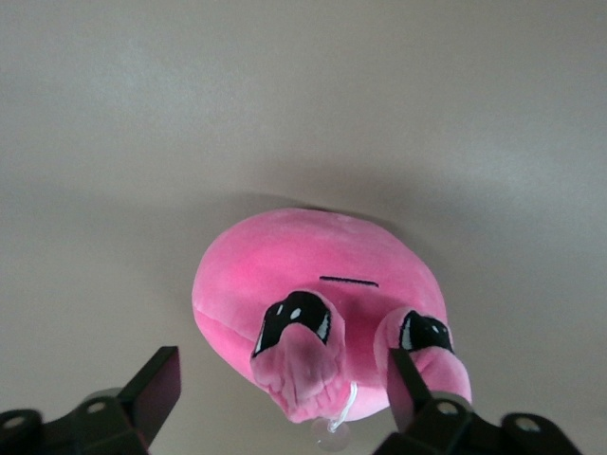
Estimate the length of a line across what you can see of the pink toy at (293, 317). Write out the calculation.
Physical size ≈ 15.7 cm
Endpoints: (203, 333), (440, 293)
Size in the image = √((440 − 203)² + (333 − 293)²) = 240 px
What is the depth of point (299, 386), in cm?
17.0
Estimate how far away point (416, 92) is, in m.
0.31
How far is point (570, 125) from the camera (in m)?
0.32
